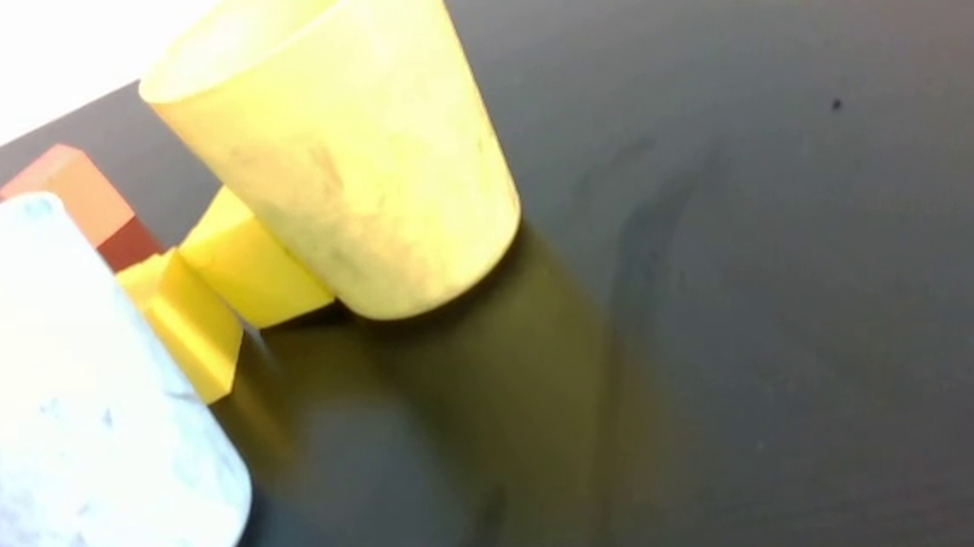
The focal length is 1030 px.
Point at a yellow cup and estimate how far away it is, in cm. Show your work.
Position in the image: (324, 95)
Edges: (259, 216), (461, 49)
Size in the image = √((461 − 259)² + (216 − 49)²) = 262 px
True size ≈ 6.2 cm
Distance from the camera = focal length × true size / size in the image = 1030 × 6.2 / 262 = 24.4 cm
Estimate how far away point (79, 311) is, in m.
0.200
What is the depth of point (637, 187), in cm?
26.2
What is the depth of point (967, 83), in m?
0.228
